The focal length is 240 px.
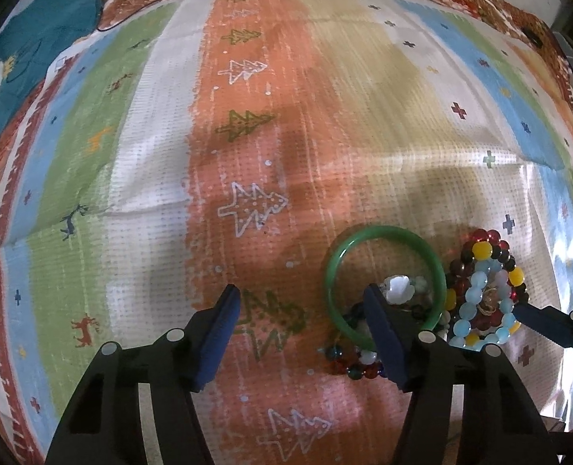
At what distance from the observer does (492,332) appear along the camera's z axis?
0.355 ft

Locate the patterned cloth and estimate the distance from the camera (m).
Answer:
(281, 134), 0.154 m

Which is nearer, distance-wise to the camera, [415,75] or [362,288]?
[362,288]

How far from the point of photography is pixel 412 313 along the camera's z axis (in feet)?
0.394

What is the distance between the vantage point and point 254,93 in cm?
16.6

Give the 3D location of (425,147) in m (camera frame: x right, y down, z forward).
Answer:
(0.100, -0.062, 0.148)

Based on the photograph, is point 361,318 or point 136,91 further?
point 136,91

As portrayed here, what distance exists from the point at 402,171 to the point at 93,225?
221mm

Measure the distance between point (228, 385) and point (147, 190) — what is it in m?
0.131

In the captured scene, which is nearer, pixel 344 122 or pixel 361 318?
pixel 361 318

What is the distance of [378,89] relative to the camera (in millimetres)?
166

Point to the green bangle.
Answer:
(336, 260)

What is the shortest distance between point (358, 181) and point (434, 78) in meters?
0.162

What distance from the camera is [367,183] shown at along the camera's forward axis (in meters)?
0.145

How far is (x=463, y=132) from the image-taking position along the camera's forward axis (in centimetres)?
15.2

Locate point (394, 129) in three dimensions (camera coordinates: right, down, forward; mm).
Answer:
(78, -75, 153)

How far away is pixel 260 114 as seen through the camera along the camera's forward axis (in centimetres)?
16.0

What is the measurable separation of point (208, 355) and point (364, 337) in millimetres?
80

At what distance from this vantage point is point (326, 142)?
0.499 ft
